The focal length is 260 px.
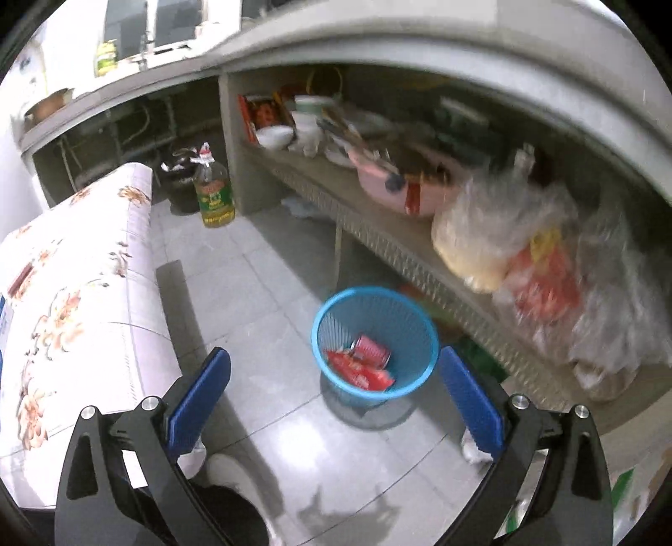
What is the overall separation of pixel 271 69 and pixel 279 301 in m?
0.90

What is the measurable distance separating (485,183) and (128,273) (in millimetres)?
530

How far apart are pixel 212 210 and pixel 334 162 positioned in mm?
640

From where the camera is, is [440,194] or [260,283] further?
[260,283]

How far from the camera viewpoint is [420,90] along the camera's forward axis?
0.60 metres

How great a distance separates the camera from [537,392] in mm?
281

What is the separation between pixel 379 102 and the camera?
2.554 feet

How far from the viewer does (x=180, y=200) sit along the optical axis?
1091 millimetres

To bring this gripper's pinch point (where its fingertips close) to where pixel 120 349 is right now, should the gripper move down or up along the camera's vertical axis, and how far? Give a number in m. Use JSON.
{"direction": "down", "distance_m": 0.029}

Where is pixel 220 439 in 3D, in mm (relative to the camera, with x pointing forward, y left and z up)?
(502, 280, -399)

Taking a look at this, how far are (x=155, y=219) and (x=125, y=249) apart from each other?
1137 mm

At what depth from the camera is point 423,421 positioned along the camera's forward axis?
1.833 ft

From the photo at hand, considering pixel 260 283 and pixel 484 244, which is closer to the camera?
pixel 484 244

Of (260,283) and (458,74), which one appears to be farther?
(260,283)

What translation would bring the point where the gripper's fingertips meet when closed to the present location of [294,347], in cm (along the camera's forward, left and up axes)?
(57.5, 11.2, -16.0)

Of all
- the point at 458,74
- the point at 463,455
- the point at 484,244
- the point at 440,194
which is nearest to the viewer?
the point at 458,74

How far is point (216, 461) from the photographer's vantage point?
42.8 centimetres

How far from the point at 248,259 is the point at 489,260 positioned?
82.6 centimetres

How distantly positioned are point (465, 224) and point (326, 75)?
97.1 cm

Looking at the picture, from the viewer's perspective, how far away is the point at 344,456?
499 mm

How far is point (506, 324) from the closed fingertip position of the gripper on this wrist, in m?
0.30

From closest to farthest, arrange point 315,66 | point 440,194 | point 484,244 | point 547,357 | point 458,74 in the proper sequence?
point 458,74 → point 547,357 → point 484,244 → point 440,194 → point 315,66

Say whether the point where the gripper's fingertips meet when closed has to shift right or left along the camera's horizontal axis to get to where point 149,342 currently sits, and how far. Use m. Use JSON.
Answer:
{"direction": "left", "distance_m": 0.185}

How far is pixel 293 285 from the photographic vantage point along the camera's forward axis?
864mm

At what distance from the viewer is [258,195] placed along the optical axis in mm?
1121

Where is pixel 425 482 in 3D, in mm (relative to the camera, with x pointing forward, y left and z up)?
(442, -219, -489)

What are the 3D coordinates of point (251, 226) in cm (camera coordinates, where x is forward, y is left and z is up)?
(108.9, 36.6, 22.6)
